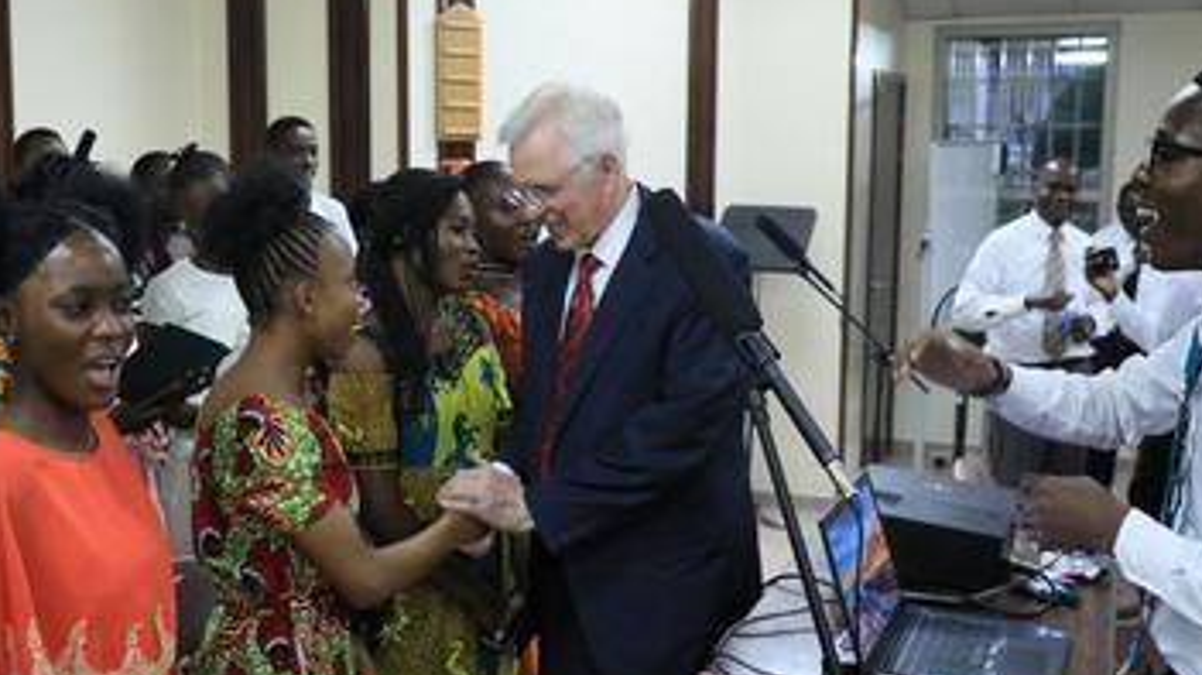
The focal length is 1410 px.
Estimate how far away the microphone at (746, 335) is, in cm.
159.4
